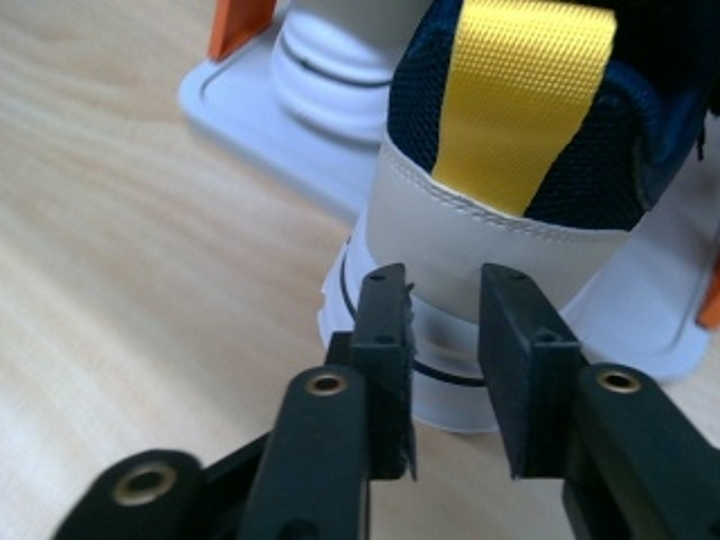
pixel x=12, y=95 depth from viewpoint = 9.6 in
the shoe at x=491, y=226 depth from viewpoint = 3.7 in
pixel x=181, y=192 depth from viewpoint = 8.4 in
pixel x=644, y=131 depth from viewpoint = 3.7 in
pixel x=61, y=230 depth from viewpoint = 8.0 in
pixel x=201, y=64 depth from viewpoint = 9.2 in
